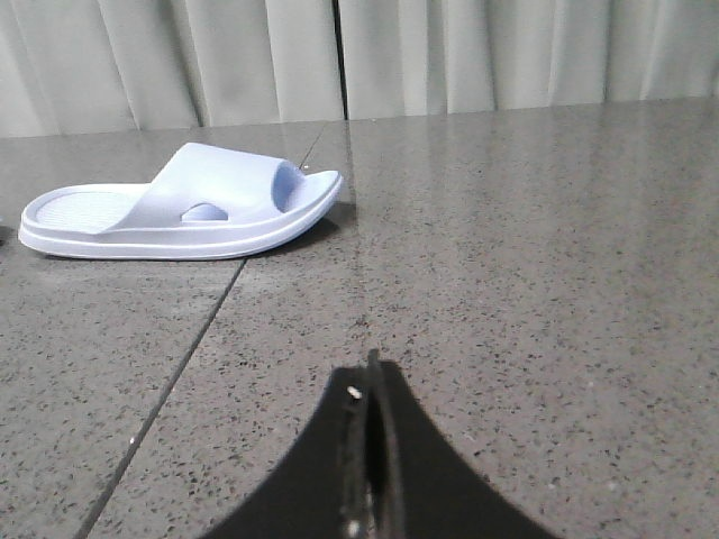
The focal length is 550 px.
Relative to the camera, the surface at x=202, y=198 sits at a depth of 14.8 in.
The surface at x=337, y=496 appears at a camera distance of 2.7 in.
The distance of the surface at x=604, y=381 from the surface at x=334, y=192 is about 8.8 in.
